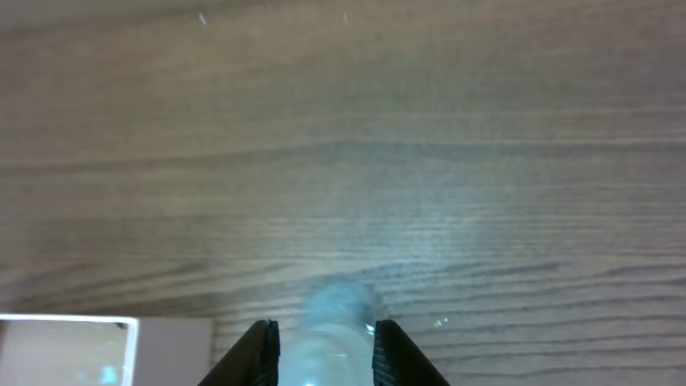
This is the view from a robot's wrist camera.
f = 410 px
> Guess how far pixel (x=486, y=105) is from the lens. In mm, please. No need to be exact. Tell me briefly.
By my estimate, pixel (x=486, y=105) is 329 millimetres from the camera.
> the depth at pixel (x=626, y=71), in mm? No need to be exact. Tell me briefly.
By my estimate, pixel (x=626, y=71) is 324 millimetres from the camera.
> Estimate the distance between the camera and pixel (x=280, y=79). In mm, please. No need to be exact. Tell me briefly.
Measured from the camera, pixel (x=280, y=79) is 360 millimetres away.
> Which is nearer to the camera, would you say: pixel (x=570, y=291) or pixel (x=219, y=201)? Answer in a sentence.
Checking pixel (x=570, y=291) against pixel (x=219, y=201), the one with less depth is pixel (x=570, y=291).
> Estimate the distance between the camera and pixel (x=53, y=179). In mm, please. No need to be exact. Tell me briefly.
The camera is separated from pixel (x=53, y=179) by 363 millimetres.
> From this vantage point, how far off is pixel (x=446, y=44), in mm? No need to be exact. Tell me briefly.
Along the camera's viewing axis, pixel (x=446, y=44) is 351 millimetres out.
